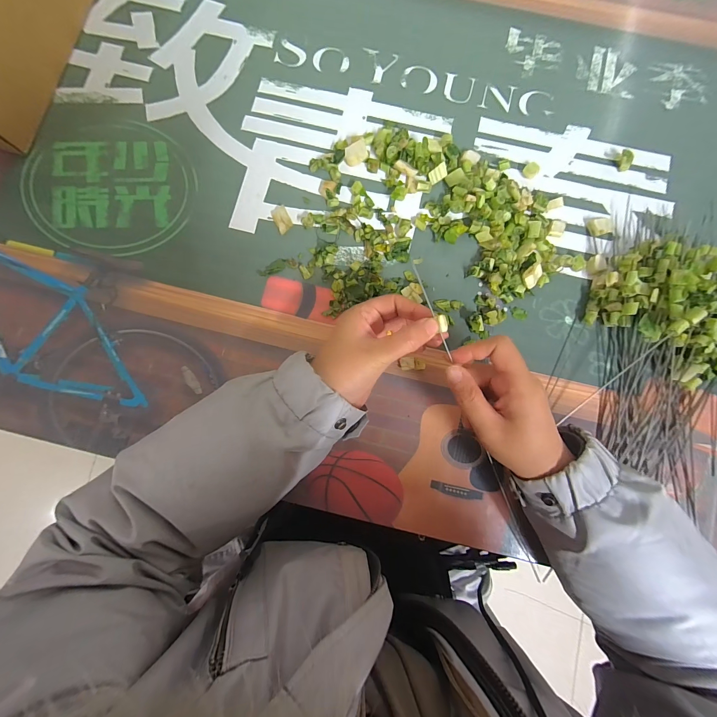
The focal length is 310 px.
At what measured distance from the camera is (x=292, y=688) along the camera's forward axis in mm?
146

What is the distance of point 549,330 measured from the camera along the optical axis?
321mm

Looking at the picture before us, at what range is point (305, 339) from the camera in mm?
318

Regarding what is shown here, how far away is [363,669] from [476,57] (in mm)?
555

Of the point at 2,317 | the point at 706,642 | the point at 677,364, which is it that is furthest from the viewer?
the point at 2,317

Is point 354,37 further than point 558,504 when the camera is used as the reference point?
Yes

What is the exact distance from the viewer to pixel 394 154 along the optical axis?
0.332 m

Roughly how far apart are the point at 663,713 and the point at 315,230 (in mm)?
471

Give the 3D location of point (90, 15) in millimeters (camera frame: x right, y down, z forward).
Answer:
(-318, -407, 369)

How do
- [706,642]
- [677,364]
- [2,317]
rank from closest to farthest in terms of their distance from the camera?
[706,642] → [677,364] → [2,317]

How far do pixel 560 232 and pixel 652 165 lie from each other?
12.9cm

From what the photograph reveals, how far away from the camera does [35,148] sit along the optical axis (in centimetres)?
35.5

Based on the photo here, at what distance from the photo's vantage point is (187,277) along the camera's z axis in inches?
13.03

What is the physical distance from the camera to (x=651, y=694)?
0.222 m

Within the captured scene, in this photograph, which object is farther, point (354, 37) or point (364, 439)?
point (354, 37)

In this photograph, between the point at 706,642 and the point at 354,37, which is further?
the point at 354,37

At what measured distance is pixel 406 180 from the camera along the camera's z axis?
1.117ft

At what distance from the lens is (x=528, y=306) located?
1.063 ft

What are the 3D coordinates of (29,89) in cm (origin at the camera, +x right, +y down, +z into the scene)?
(-36.7, -29.9, 34.7)

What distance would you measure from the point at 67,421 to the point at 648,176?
656 mm

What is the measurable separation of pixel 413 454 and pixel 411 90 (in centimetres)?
40.1

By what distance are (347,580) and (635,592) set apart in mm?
200

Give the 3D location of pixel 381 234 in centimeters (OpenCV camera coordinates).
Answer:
(2.4, -13.1, 33.0)
